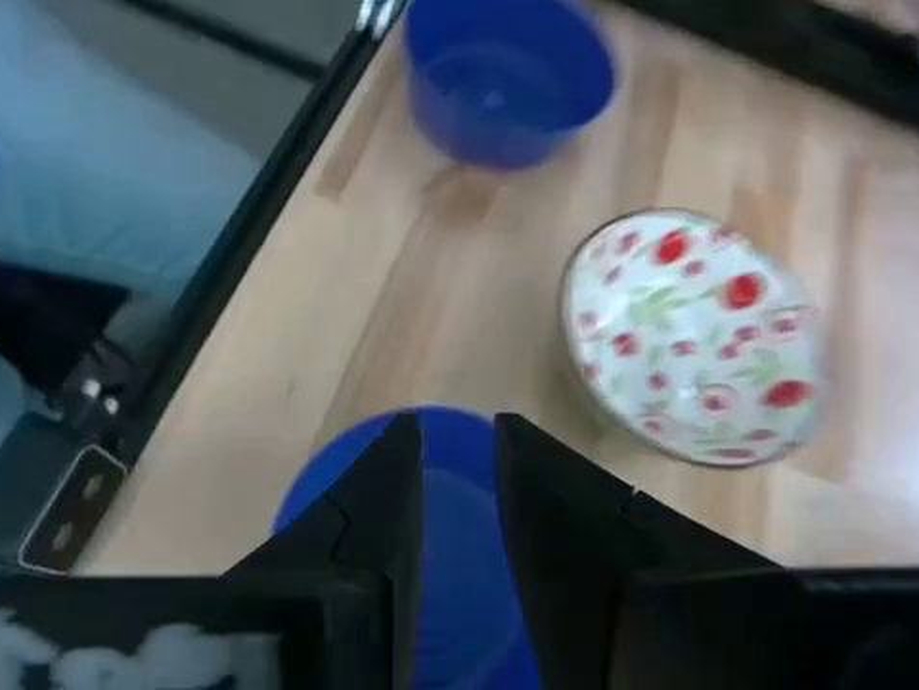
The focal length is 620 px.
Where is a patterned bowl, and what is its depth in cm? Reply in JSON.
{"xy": [686, 313], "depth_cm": 31.1}
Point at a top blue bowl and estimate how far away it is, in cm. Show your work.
Position in the image: (512, 58)
Opposite edges: (410, 84), (613, 84)
Size in pixels = 613 - 410 = 203 px
True size ≈ 10.9 cm
Depth = focal length * true size / size in pixels = 620 * 10.9 / 203 = 33.3 cm
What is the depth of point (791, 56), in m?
0.415
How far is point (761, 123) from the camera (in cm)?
40.3
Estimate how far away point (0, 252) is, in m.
0.513
